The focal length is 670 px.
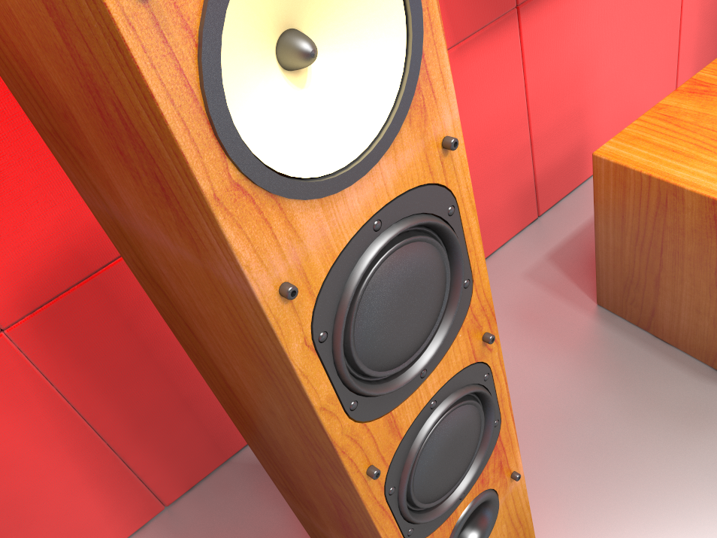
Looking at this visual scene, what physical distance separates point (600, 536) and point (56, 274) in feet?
2.86

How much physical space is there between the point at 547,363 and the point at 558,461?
0.20 m

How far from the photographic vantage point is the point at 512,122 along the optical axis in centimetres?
134

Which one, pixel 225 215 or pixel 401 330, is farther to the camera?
pixel 401 330

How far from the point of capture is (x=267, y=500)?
3.88 ft

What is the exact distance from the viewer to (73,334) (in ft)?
3.16

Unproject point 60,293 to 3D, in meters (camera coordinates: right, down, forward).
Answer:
(-0.41, 0.03, 0.93)

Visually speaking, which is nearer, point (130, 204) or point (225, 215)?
point (225, 215)

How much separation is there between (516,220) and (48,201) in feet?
3.22

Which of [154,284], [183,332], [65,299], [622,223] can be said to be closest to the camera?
[154,284]

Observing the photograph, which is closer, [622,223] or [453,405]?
[453,405]

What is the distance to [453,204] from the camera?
51 centimetres

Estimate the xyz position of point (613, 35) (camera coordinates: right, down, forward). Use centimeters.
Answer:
(54, -49, 141)

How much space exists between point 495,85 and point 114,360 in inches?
32.8

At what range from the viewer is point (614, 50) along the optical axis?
143cm

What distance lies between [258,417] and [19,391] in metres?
0.51

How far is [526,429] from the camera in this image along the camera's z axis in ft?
3.79

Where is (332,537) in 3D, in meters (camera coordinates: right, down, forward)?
(-0.03, 0.32, 0.79)

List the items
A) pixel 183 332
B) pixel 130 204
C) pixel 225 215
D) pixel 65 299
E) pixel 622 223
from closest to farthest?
pixel 225 215, pixel 130 204, pixel 183 332, pixel 65 299, pixel 622 223

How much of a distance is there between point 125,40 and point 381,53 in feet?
0.57

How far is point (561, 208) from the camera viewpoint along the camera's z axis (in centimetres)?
154

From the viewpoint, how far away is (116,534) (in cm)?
118

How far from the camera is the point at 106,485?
1.12 m
